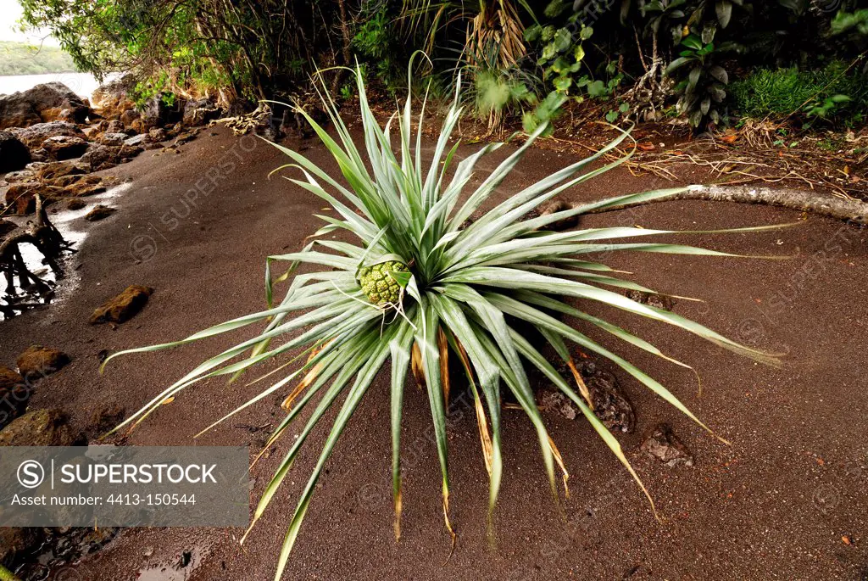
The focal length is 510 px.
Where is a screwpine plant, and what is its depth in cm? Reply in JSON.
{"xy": [435, 298], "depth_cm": 148.3}
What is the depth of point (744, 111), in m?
2.911
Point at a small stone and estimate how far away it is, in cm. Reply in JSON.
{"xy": [608, 398], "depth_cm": 157.5}
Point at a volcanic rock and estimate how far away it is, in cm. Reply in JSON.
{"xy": [122, 305], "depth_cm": 249.4}
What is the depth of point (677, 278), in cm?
204.6
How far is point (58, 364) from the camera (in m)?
2.270
